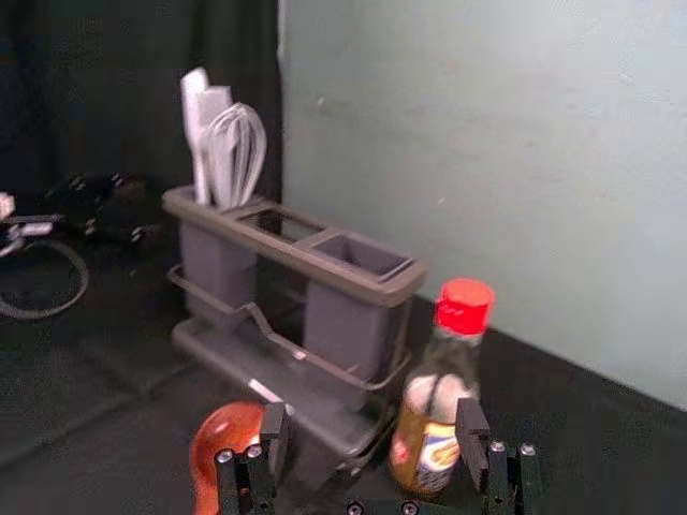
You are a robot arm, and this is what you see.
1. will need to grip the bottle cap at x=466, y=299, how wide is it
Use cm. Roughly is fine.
Roughly 3 cm.
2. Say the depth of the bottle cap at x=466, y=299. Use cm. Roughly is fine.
Roughly 24 cm.
